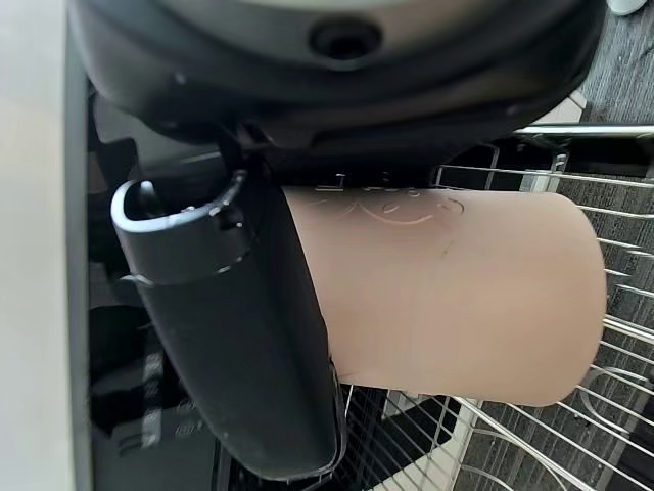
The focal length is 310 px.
<question>Could you tell me how far apart the spot at pixel (283,25) and the spot at pixel (230,413) really are (inches)? Just the number.</question>
<answer>3.1</answer>
<question>Estimate the distance that separates the spot at pixel (148,212) and the spot at pixel (426,159). Report lengths in inches. Just the number.</question>
<answer>2.6</answer>
<question>For this image, determine the depth of the spot at pixel (94,437). Report lengths in inches. Just the number.</question>
<answer>8.0</answer>
<question>distance from the spot at pixel (227,367) to the spot at pixel (94,437) (inches)? Just the number.</question>
<answer>8.4</answer>
<question>What's the distance from my viewpoint to the spot at pixel (426,159) (inches)? Just the number.</question>
<answer>3.1</answer>
<question>Which has the larger depth value, the spot at pixel (230,413) or the spot at pixel (641,69)?</question>
<answer>spot at pixel (641,69)</answer>
<question>depth from camera for the spot at pixel (227,367)
Report lengths in inches. Just the number.</question>
<answer>2.7</answer>
<question>What's the z-distance of the spot at pixel (283,25) from the camera (inches)? Just the number.</question>
<answer>1.5</answer>
